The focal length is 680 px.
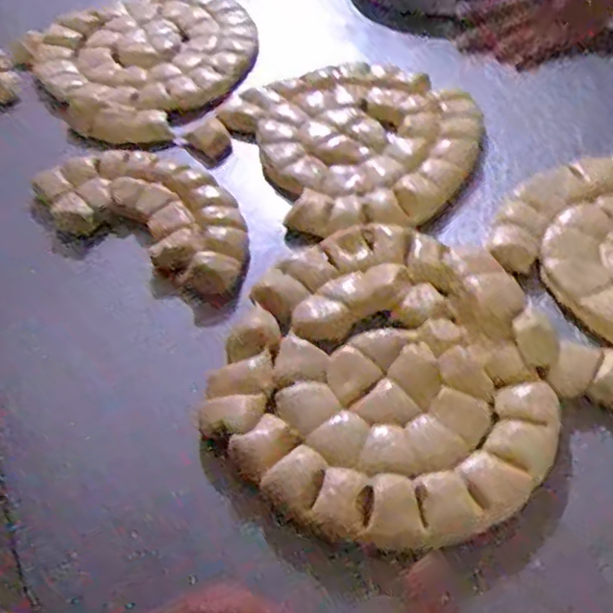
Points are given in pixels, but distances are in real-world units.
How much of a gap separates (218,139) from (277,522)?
48.8 cm

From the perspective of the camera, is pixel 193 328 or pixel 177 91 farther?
pixel 177 91

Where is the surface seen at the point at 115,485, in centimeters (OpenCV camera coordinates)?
(-15.7, 14.8, 55.8)

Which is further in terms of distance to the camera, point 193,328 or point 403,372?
point 193,328

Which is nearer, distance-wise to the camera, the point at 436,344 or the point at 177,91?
the point at 436,344

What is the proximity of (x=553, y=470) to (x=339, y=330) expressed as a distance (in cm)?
20.6

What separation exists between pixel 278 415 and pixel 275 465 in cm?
4.7

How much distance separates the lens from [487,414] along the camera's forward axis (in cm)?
51.4

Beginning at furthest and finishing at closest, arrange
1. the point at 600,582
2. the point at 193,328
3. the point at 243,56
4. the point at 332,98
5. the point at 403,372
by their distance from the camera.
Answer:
1. the point at 243,56
2. the point at 332,98
3. the point at 193,328
4. the point at 403,372
5. the point at 600,582

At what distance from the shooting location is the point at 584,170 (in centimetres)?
69.4

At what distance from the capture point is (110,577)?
481 mm

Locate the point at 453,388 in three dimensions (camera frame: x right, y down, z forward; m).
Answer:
(0.115, 0.065, 0.529)

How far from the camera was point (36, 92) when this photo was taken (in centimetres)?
93.8

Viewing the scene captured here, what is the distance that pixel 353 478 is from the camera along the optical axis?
1.606 feet

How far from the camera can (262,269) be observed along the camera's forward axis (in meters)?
0.648

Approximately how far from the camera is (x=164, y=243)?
2.200 ft

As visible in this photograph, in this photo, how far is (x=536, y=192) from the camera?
67.8cm

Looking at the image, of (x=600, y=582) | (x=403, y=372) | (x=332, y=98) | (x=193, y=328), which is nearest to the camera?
(x=600, y=582)

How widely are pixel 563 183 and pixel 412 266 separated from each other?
0.197 m

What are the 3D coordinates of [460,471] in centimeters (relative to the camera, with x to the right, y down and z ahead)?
(11.1, 11.9, 48.4)

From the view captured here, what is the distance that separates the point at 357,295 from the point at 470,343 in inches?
4.32

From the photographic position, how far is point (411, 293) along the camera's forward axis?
59.7 centimetres

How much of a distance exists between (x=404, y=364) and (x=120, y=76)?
0.602 metres
